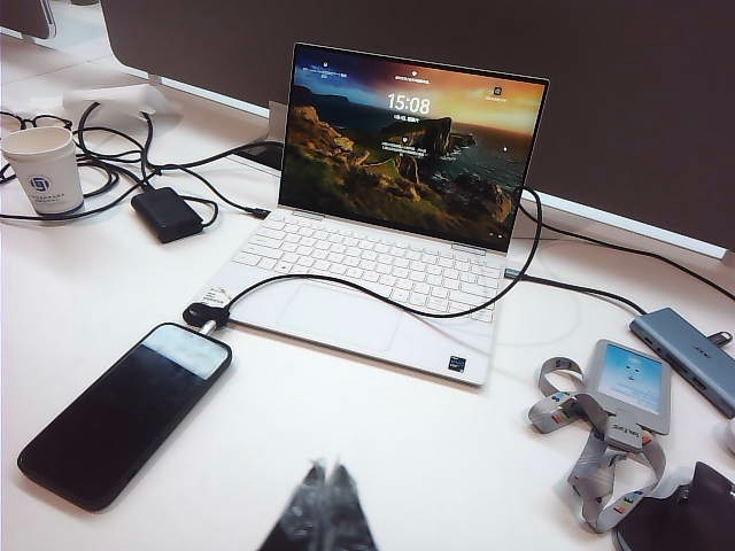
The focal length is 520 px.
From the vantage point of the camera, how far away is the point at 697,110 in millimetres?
564

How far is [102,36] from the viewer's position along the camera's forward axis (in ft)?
4.055

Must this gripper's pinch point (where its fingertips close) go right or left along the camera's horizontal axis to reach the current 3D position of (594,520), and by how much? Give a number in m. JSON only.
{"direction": "right", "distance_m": 0.159}

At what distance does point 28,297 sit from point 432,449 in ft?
1.383

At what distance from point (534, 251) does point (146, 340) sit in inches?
16.99

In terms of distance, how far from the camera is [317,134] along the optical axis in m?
0.641

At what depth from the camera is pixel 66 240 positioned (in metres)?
0.601

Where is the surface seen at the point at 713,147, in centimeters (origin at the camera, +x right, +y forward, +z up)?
(37.3, 57.5, 13.9)

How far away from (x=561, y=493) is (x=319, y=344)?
0.236 metres

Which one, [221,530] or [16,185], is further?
[16,185]

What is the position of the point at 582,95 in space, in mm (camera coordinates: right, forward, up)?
(245, 618, 210)

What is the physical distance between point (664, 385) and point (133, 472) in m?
0.443

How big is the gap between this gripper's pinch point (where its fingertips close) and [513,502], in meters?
0.334

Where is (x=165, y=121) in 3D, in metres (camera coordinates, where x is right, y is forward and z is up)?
(-0.349, 0.880, 0.256)

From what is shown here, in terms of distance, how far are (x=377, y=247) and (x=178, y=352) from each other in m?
0.252

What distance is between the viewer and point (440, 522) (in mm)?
367

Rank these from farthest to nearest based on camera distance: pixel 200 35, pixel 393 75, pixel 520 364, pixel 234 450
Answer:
pixel 200 35 → pixel 393 75 → pixel 520 364 → pixel 234 450

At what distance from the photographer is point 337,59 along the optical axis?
2.009 feet

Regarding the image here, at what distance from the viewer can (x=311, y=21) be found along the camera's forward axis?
751 millimetres

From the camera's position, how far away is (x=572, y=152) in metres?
0.659

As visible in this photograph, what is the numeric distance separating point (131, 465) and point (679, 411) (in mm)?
447

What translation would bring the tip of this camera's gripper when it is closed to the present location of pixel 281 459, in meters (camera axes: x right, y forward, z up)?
(-0.061, 0.303, -0.104)

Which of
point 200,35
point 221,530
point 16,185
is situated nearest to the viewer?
point 221,530

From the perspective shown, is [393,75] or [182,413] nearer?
[182,413]

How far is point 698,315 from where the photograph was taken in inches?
22.13

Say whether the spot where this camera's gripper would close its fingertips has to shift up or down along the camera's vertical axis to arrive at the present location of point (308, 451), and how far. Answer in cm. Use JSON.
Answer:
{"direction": "down", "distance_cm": 10.1}

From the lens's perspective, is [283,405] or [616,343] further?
[616,343]
